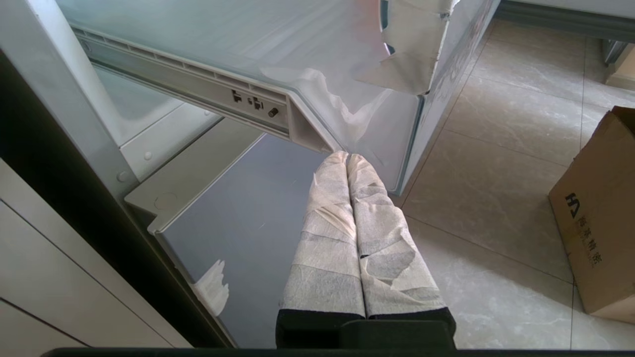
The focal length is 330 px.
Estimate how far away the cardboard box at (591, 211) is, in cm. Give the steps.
Actual size ≈ 57.7 cm
Endpoints: (591, 136), (591, 315)
Size in the image = 315 - 136 = 179 px
Distance = focal length × actual size / size in the image = 330 × 57.7 / 179 = 106.4 cm
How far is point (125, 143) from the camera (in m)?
0.281
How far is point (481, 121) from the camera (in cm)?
158.6
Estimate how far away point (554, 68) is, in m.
1.842
